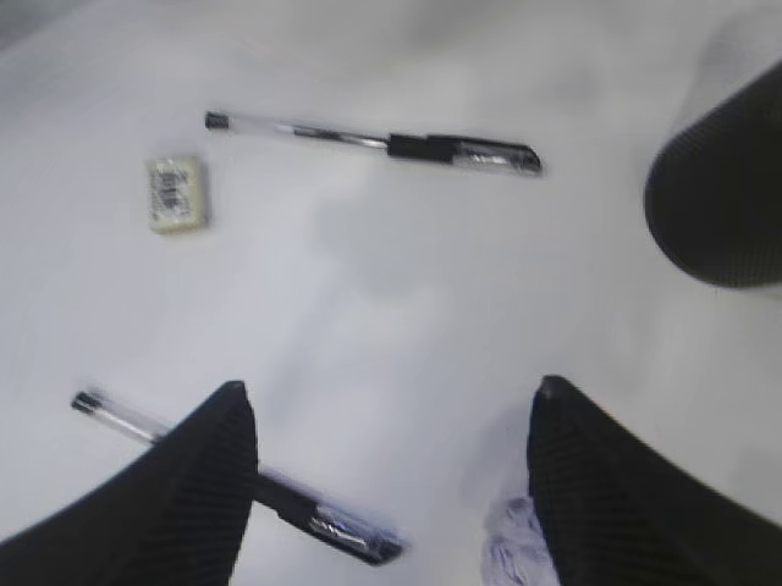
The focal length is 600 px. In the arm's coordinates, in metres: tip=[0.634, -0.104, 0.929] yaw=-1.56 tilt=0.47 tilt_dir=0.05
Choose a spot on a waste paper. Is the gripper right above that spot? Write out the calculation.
Waste paper: at (513, 542)
Going straight down, the gripper lands at: (388, 341)
Error right in the image ≈ 0.046 m
Error up in the image ≈ -0.072 m
Image right, in the arm's axes = (cos(yaw), sin(yaw)) = (cos(-1.56), sin(-1.56)) = (0.011, -1.000)
Image up, in the arm's axes = (-sin(yaw), cos(yaw)) = (1.000, 0.011)
Move = error right × image right + error up × image up = 0.046 × (0.011, -1.000) + (-0.072) × (1.000, 0.011) = (-0.071, -0.047) m
Target = tip + move = (0.634, -0.104) + (-0.071, -0.047) = (0.563, -0.151) m
Distance to move = √((-0.071)² + (-0.047)²) = 0.085 m
Lined up (within 0.02 m)? 0.085 ≥ 0.02, so no
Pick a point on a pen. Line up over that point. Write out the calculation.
Pen: at (319, 519)
Going straight down, the gripper lands at: (388, 341)
Error right in the image ≈ -0.029 m
Error up in the image ≈ -0.071 m
Image right, in the arm's axes = (cos(yaw), sin(yaw)) = (cos(-1.56), sin(-1.56)) = (0.011, -1.000)
Image up, in the arm's axes = (-sin(yaw), cos(yaw)) = (1.000, 0.011)
Move = error right × image right + error up × image up = -0.029 × (0.011, -1.000) + (-0.071) × (1.000, 0.011) = (-0.071, 0.028) m
Target = tip + move = (0.634, -0.104) + (-0.071, 0.028) = (0.563, -0.076) m
Distance to move = √((-0.071)² + 0.028²) = 0.076 m
Lined up to begin with (within 0.02 m)? 0.076 ≥ 0.02, so no
